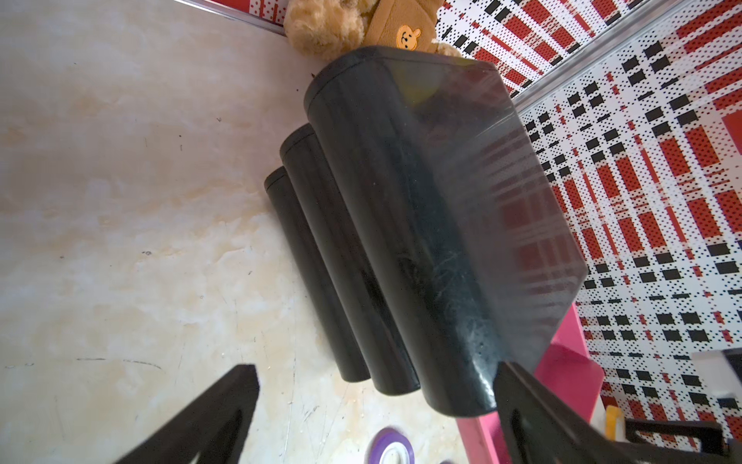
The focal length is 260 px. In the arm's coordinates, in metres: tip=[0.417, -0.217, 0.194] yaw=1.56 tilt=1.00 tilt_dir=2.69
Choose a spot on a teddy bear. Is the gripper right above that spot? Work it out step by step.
Teddy bear: at (328, 28)
Spot straight below the gripper: (263, 358)
Offset right in the image ~ 0.003 m
Offset up in the image ~ 0.306 m
Image right, in the arm's axes = (cos(yaw), sin(yaw)) = (cos(1.56), sin(1.56)) = (0.011, 1.000)
Image up, in the arm's axes = (-sin(yaw), cos(yaw)) = (-1.000, 0.011)
Move = offset right * image right + offset up * image up = 0.003 * (0.011, 1.000) + 0.306 * (-1.000, 0.011) = (-0.306, 0.006) m
Goal = tip + move = (0.417, -0.217) + (-0.306, 0.006) = (0.111, -0.211) m
Length of the move = sqrt((-0.306)**2 + 0.006**2) = 0.306 m
Lined up (within 0.02 m)? 0.306 >= 0.02, so no
